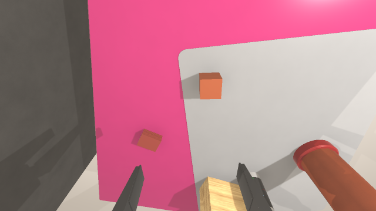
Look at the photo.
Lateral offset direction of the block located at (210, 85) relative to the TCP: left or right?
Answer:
right
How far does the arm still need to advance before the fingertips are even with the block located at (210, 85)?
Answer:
6.4 inches
